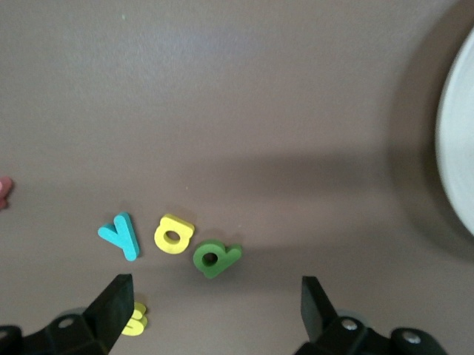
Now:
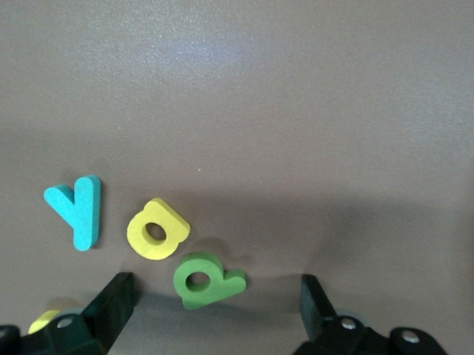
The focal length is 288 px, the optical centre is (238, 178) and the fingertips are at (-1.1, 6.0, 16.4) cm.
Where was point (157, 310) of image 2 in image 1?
[191, 284]
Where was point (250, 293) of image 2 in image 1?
[247, 256]
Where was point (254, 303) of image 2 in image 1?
[252, 262]
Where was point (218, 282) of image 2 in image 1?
[223, 256]
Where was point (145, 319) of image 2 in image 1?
[186, 292]
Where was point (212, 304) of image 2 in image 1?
[224, 270]
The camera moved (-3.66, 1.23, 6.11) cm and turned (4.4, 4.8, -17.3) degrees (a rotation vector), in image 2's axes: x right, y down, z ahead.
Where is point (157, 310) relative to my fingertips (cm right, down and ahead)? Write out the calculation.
In image 1: (191, 284)
Lens distortion: small
With the camera's turn undone = (191, 284) rotated by (-4.4, -4.8, 17.3) degrees = (130, 288)
Parallax in x = 130 - 157 = -27 px
Pixels from centre = 130 - 238 = -108 px
Depth = (focal length * move right - pixels from centre * move ahead) / parallax = (288 * (-3.66) - (-108) * 6.11) / (-27) = (-1054.08 - (-659.88)) / (-27) = -394.2 / (-27) = 14.6 cm
Right of the camera = (x - centre x) * depth / focal length = (157 - 238) * 14.6 / 288 = -4.1 cm
Down from the camera = (y - centre y) * depth / focal length = (310 - 178) * 14.6 / 288 = 6.7 cm
Offset = (right, down, depth) - fingertips = (-4.1, 6.7, 14.6) - (-1.1, 6.0, 16.4) = (-3.0, 0.7, -1.8) cm
Would closing now pinch that exact spot? maybe
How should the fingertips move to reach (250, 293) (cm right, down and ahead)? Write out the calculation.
In image 1: (247, 256)
Lens distortion: small
With the camera's turn undone = (247, 256) rotated by (-4.4, -4.8, 17.3) degrees = (195, 276)
Parallax in x = 195 - 250 = -55 px
Pixels from centre = 195 - 238 = -43 px
Depth = (focal length * move right - pixels from centre * move ahead) / parallax = (288 * (-3.66) - (-43) * 6.11) / (-55) = (-1054.08 - (-262.73)) / (-55) = -791.35 / (-55) = 14.4 cm
Right of the camera = (x - centre x) * depth / focal length = (250 - 238) * 14.4 / 288 = 0.6 cm
Down from the camera = (y - centre y) * depth / focal length = (293 - 178) * 14.4 / 288 = 5.8 cm
Offset = (right, down, depth) - fingertips = (0.6, 5.8, 14.4) - (-1.1, 6.0, 16.4) = (1.7, -0.2, -2.0) cm
Would closing now pinch that exact spot? yes
